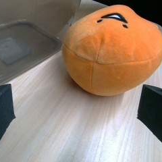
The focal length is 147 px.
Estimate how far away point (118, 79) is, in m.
0.15
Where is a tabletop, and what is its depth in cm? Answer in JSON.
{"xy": [55, 124], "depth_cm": 17.4}
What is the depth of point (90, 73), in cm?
15.6
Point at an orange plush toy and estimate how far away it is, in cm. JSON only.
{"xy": [113, 51], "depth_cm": 13.9}
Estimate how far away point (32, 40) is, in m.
0.19
